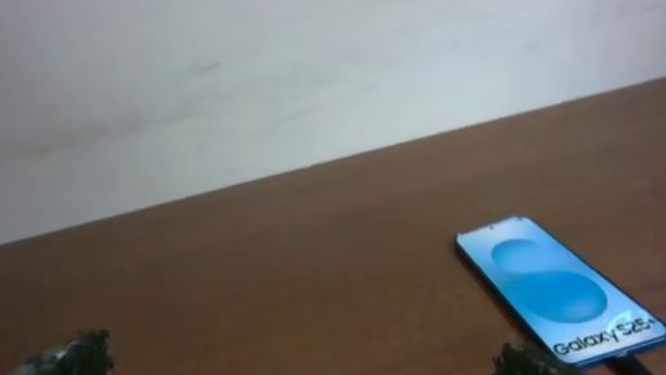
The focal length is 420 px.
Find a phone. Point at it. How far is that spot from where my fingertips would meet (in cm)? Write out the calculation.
Where the fingertips would meet: at (307, 362), depth ≈ 9.5 cm
Phone: at (580, 315), depth ≈ 29.2 cm
Ahead = object depth − fingertip depth = 29.2 − 9.5 = 19.7 cm
Right of the fingertips ≈ 18.9 cm
Down from the fingertips ≈ 3.8 cm
Straight-line distance = √(ahead² + right² + down²) = √(19.7² + 18.9² + 3.8²) = 27.6 cm
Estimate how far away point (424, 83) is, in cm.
59.8
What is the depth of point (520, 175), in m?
0.49
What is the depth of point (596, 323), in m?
0.28
